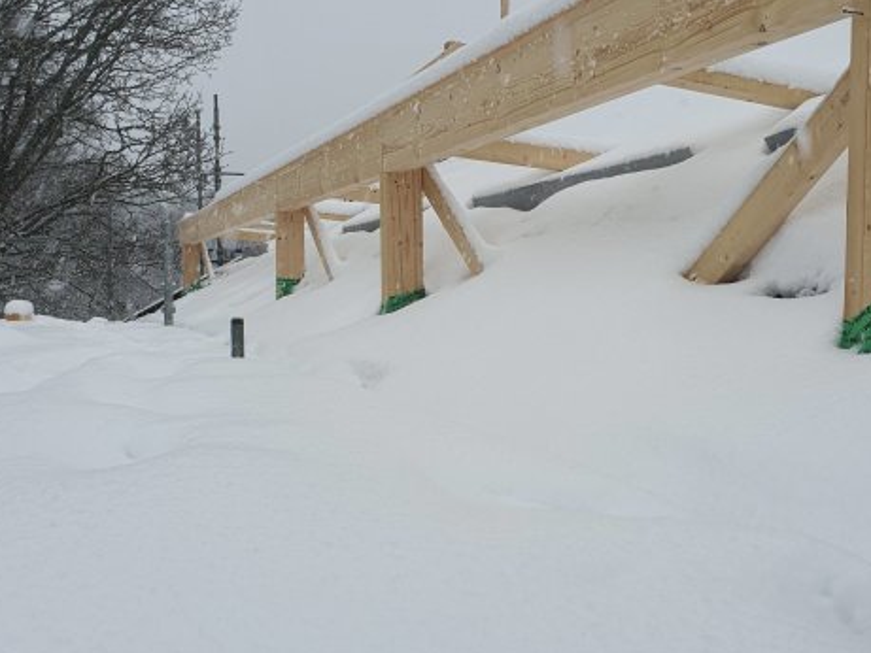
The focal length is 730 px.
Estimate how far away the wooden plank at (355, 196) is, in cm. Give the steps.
Opposite edges: (336, 195), (379, 195)
Physical size: about 35.2 cm
Size in the image = 379 - 336 = 43 px
Depth = focal length * physical size / size in the image = 730 * 35.2 / 43 = 597.6 cm
